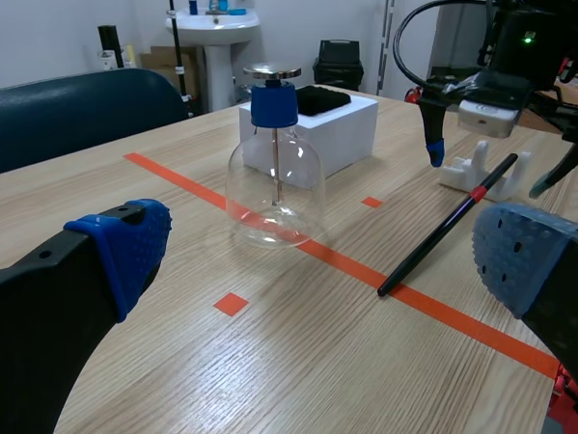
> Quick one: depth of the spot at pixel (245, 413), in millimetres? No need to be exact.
219mm
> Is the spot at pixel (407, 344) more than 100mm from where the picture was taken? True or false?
true
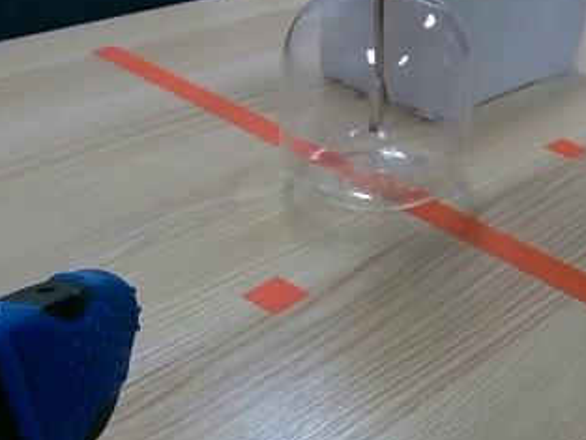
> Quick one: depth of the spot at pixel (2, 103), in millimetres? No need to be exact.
485mm
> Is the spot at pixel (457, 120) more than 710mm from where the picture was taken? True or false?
false
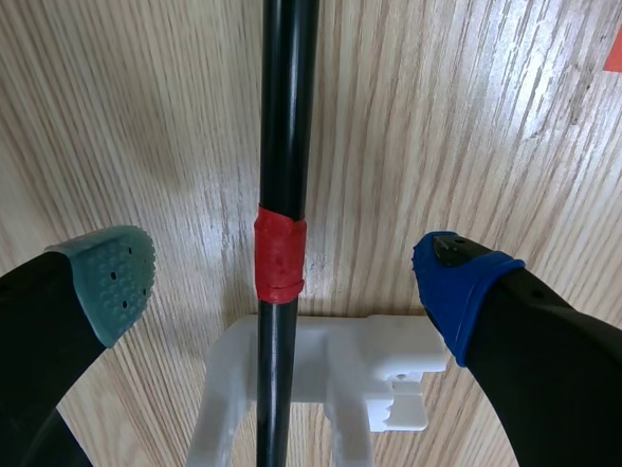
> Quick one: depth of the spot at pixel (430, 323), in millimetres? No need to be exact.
153mm
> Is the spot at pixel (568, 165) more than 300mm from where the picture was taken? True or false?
false
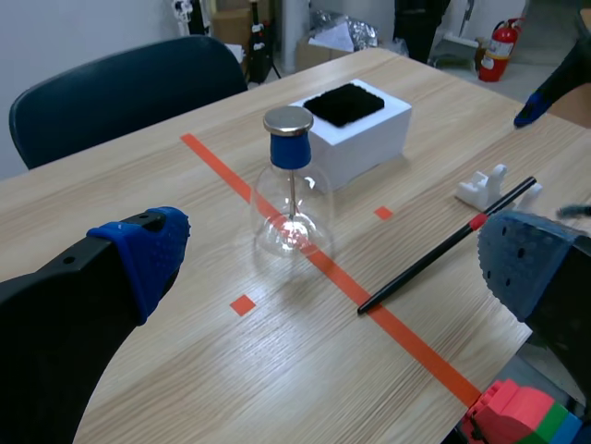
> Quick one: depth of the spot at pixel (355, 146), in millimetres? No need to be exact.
475mm
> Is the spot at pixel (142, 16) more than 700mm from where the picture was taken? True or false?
true
